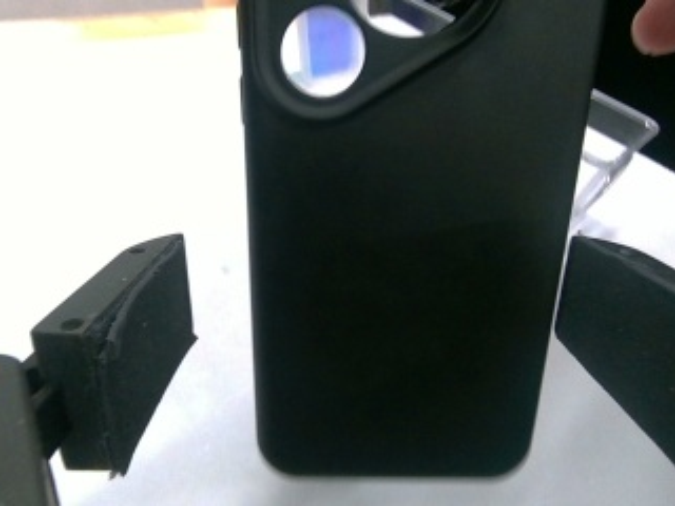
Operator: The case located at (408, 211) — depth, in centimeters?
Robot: About 10.6 cm from the camera.
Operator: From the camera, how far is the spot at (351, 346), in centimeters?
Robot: It's 11.5 cm away.
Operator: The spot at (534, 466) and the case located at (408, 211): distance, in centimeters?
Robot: I'd say 14.3 cm.
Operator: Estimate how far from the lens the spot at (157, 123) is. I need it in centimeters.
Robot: Looks like 30.0 cm.
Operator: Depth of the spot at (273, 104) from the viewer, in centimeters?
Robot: The depth is 9.6 cm.
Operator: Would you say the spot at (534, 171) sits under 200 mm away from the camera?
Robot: yes
